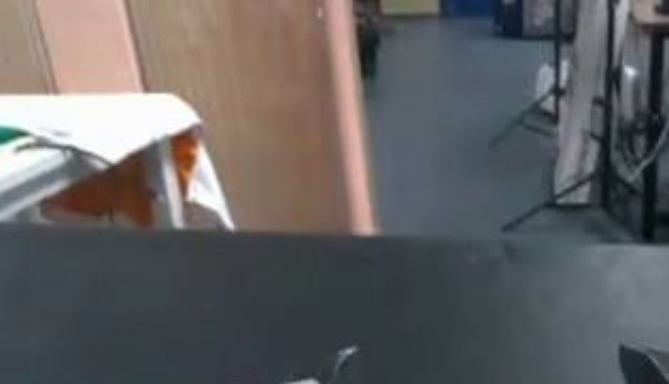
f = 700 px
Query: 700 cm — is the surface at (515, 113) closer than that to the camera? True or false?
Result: True
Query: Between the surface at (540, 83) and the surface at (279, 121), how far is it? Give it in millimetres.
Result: 2220 mm or so.
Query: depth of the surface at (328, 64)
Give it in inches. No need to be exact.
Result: 81 in or so.
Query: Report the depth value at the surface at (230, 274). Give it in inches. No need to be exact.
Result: The surface at (230, 274) sits about 25 in away.
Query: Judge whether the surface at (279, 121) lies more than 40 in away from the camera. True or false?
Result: True
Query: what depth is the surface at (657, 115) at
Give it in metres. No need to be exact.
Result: 2.06 m from the camera.
